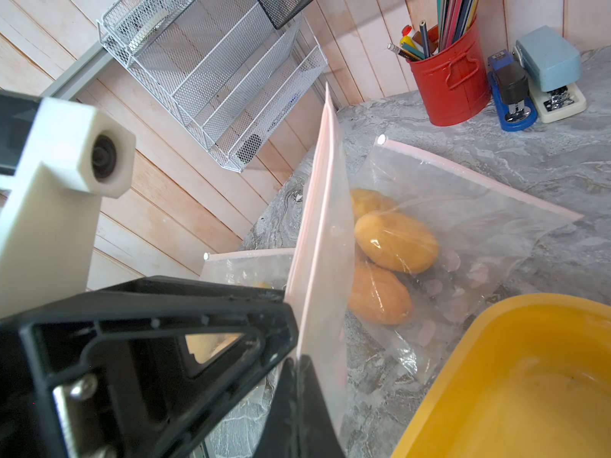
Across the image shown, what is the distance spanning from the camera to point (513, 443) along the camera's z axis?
20.0 cm

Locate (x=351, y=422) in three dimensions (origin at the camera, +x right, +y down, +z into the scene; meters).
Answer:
(0.048, 0.192, 0.276)

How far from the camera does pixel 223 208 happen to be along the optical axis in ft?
2.245

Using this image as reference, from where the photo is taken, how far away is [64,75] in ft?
1.439

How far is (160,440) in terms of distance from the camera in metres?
0.075

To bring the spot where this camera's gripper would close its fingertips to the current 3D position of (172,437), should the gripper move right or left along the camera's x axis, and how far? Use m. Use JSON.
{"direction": "left", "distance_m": 0.038}

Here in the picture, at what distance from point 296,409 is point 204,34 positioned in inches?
27.46

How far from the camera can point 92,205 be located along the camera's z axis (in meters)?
0.097

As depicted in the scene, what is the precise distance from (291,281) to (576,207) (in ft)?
1.067

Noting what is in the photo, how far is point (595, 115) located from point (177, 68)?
2.243 ft

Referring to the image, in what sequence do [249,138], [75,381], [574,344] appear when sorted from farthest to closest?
1. [249,138]
2. [574,344]
3. [75,381]

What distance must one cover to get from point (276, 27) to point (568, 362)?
61.1 centimetres

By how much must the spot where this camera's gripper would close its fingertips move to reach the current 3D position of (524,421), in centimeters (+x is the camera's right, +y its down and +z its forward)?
(16.9, 8.8, 10.7)

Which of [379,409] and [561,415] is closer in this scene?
[561,415]

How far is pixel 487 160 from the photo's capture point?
1.169ft

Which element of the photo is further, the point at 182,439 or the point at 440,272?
the point at 440,272

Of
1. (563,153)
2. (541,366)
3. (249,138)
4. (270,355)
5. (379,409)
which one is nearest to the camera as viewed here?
(270,355)

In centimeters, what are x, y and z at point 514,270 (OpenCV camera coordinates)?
(21.1, 3.9, 26.6)

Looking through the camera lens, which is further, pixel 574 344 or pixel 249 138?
pixel 249 138

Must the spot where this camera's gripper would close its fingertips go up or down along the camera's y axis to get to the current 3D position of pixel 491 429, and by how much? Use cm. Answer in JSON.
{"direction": "down", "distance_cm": 9.8}

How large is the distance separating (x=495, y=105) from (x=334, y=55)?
1.372 feet

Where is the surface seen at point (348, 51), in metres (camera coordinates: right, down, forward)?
(0.103, -0.406, 0.625)

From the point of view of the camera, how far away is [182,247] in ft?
2.123

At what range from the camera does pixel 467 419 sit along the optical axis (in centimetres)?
20.8

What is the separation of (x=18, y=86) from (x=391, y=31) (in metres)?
0.708

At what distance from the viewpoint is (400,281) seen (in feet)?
0.958

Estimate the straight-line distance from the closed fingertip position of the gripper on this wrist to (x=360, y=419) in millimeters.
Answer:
232
